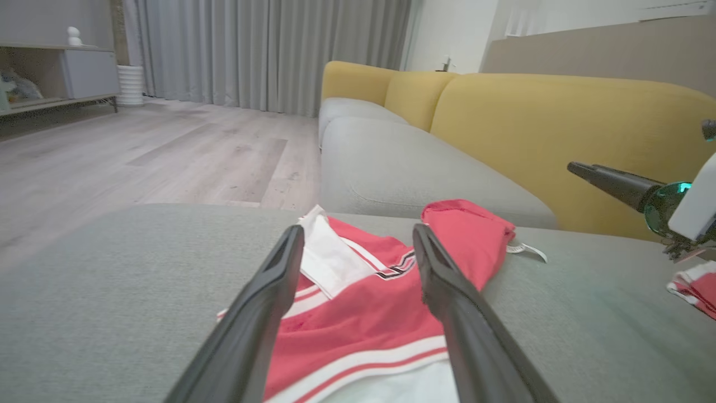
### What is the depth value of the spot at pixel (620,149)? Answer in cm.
I'd say 59.8 centimetres.

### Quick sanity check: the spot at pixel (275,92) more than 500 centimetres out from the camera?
no

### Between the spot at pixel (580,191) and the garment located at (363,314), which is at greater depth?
The spot at pixel (580,191), I'd say.

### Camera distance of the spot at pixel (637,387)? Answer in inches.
The spot at pixel (637,387) sits about 7.9 inches away.

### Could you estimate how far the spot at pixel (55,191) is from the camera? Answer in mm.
Depth: 1014 millimetres.

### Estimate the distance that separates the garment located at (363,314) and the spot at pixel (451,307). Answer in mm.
~142 millimetres

